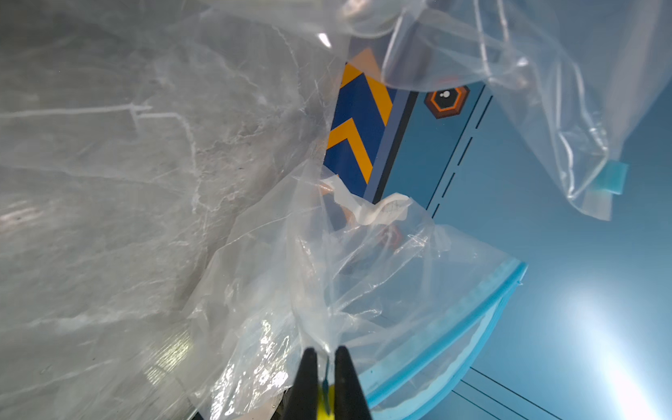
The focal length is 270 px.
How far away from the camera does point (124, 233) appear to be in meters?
0.131

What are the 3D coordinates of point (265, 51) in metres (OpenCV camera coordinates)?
(-0.045, -0.094, 0.170)

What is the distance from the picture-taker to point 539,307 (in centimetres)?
37.3

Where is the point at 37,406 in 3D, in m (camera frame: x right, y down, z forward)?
(-0.143, 0.088, 0.125)

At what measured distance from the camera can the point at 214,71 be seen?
0.141 metres

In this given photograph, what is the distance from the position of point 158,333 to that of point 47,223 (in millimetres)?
114

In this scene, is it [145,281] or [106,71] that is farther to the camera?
[145,281]

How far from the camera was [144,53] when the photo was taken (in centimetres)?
10.7

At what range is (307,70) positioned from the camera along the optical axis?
0.223 m

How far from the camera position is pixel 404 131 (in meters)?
0.357

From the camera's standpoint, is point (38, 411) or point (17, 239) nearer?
point (17, 239)

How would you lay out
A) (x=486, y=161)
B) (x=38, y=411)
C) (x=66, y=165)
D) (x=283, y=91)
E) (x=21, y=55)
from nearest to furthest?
(x=21, y=55)
(x=66, y=165)
(x=38, y=411)
(x=283, y=91)
(x=486, y=161)

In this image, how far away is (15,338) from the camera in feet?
0.345

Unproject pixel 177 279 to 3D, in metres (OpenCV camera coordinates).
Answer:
(-0.107, 0.044, 0.179)

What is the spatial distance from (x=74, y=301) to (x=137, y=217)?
0.044 m

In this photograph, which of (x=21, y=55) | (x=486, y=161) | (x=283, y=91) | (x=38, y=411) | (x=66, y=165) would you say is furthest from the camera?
(x=486, y=161)

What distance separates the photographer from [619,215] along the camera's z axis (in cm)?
30.1

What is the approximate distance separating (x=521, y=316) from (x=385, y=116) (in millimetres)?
323

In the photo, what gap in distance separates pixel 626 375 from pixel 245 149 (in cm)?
52.7

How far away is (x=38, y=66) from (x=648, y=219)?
471 mm

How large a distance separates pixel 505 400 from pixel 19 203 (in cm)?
60.8

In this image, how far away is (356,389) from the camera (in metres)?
0.074

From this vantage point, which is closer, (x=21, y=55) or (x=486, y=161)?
(x=21, y=55)
